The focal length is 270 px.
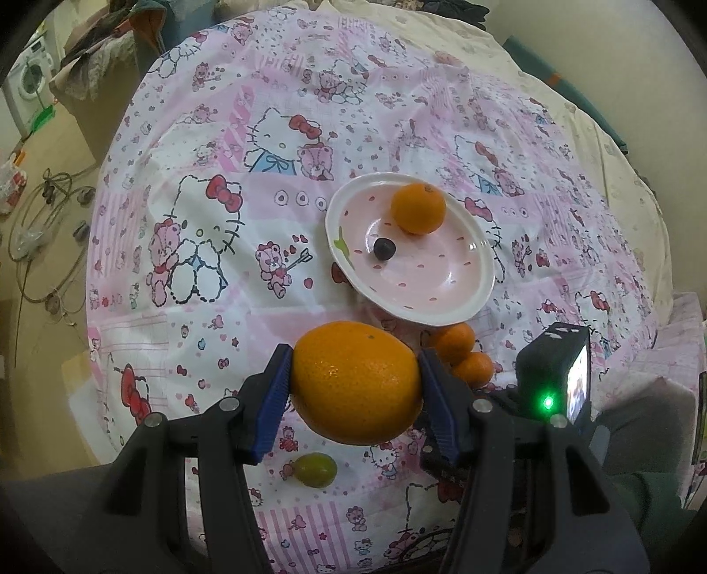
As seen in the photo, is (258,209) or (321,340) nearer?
(321,340)

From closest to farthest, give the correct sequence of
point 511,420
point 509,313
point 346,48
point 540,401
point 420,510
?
point 511,420 < point 540,401 < point 420,510 < point 509,313 < point 346,48

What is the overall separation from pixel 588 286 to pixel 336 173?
46.8 cm

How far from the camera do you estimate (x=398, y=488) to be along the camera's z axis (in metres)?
0.184

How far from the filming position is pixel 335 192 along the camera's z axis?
280 mm

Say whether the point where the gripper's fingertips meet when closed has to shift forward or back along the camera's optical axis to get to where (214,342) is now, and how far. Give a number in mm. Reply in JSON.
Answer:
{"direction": "forward", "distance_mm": 59}

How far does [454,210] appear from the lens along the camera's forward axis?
32.7 centimetres

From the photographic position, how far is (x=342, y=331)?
0.112m

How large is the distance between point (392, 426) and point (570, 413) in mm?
94

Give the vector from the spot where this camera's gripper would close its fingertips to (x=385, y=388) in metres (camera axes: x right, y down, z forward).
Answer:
(0.012, 0.004, -0.036)

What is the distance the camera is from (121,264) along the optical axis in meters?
0.205

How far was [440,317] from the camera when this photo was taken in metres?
0.248

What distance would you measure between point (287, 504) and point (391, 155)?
402mm

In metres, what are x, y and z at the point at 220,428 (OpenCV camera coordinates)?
(-0.038, 0.041, 0.062)

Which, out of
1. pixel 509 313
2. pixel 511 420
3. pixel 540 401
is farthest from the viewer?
pixel 509 313

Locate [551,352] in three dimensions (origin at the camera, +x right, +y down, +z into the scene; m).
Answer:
(0.097, 0.034, 0.106)

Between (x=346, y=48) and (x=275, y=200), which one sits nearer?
(x=275, y=200)

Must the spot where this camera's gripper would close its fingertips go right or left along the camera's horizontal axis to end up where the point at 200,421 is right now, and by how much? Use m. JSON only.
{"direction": "left", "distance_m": 0.045}

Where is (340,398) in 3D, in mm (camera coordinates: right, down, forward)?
(-5, 42, 93)

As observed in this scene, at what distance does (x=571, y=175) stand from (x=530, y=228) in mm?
400

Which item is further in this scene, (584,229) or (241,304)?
(584,229)

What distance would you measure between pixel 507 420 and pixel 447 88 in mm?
617

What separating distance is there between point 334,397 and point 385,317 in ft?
0.562

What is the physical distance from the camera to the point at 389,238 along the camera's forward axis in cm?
30.2

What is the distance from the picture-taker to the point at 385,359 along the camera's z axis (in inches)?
3.99

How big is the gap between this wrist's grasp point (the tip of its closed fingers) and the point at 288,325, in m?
0.109

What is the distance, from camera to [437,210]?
28.3cm
